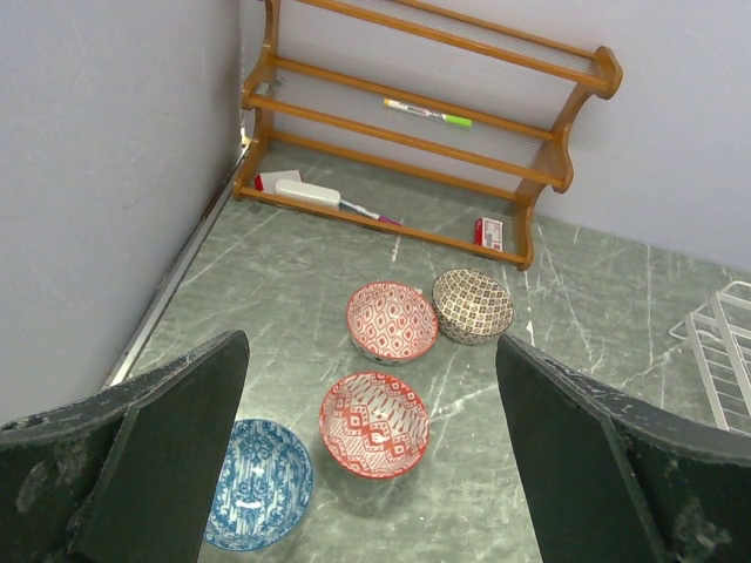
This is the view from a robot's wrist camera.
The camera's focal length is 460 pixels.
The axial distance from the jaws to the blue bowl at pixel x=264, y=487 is 0.059 m.
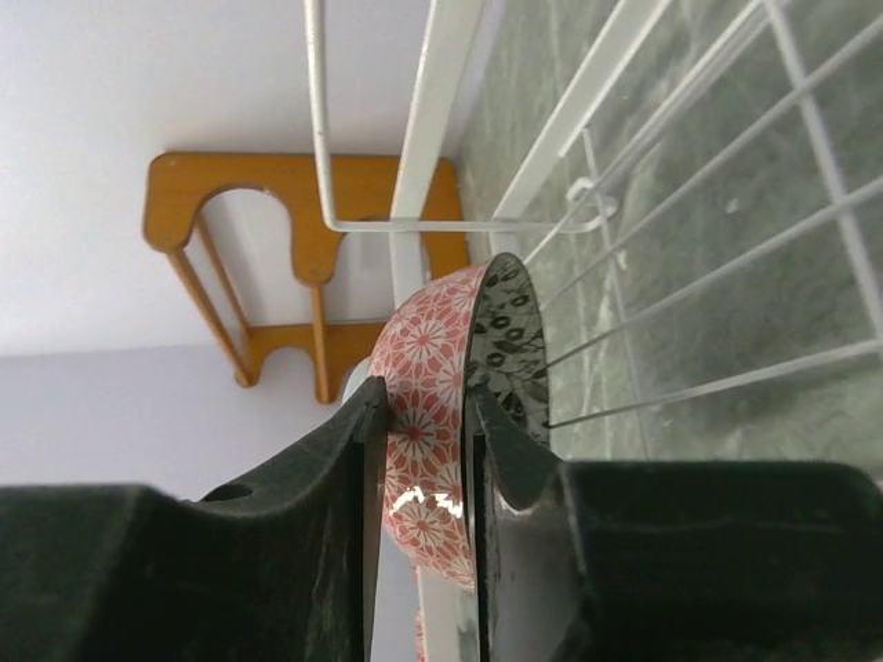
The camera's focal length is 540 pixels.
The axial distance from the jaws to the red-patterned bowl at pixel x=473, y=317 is 0.017 m.
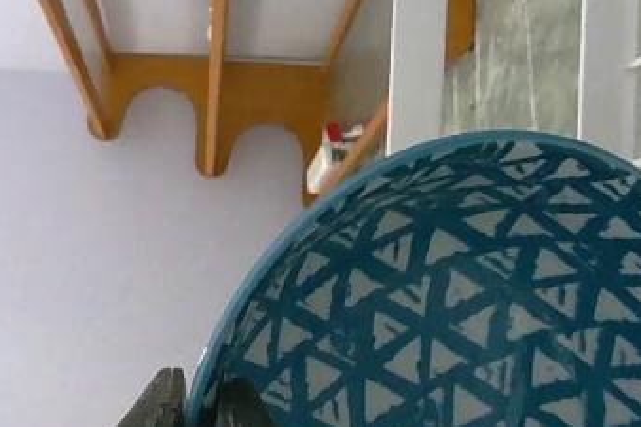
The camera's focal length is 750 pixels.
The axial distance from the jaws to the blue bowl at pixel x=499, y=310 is 0.026 m.
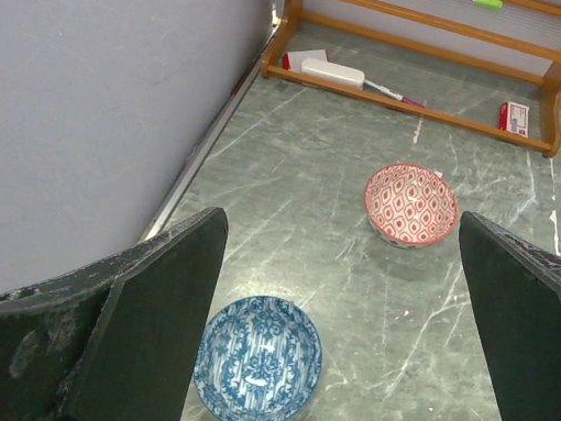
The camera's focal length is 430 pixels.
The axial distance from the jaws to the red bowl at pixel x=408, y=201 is 0.260 m.
